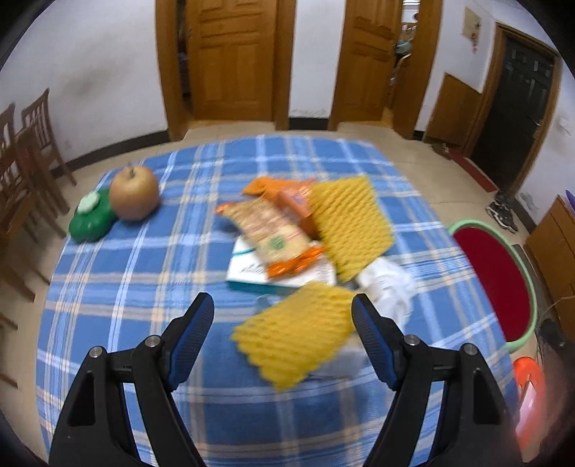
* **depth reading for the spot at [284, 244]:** 170mm.
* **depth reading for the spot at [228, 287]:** 187mm.
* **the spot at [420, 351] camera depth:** 62mm.
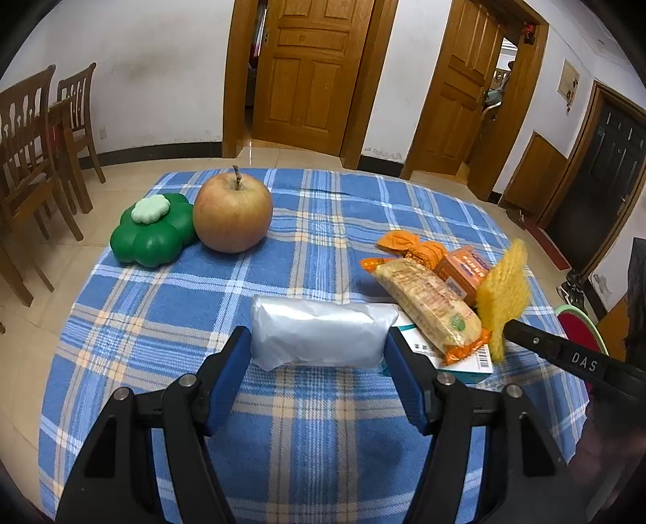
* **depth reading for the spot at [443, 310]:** 146mm.
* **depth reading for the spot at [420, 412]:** 64mm.
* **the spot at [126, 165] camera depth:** 1419mm.
